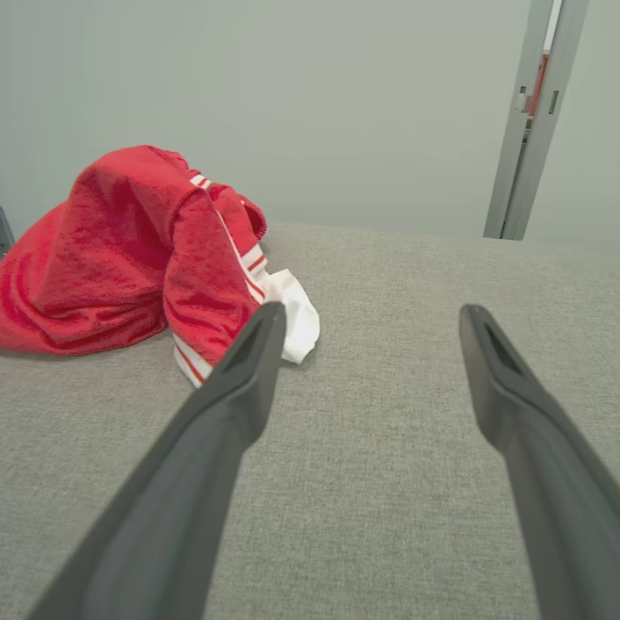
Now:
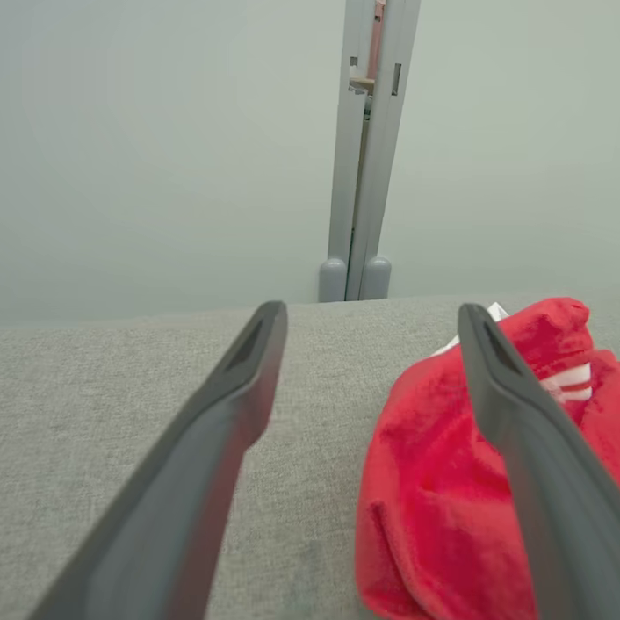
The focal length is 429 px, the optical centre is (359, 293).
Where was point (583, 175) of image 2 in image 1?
out of view
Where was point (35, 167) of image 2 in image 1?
[305, 157]
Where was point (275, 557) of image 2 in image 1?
[475, 298]
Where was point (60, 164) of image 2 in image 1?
[319, 156]
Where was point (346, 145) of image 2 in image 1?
[510, 149]
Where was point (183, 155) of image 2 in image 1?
[395, 153]
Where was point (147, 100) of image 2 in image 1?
[380, 116]
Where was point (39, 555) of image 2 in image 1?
[370, 282]
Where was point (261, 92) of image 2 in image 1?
[454, 111]
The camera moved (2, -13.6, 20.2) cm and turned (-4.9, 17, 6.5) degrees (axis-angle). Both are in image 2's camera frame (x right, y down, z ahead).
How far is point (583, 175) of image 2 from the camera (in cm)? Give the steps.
In image 1: out of view, so can't triangulate
Depth ≈ 62.0 cm
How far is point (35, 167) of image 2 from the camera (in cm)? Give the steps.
In image 1: (305, 157)
Lens distortion: too large to triangulate
Depth ≈ 45.7 cm
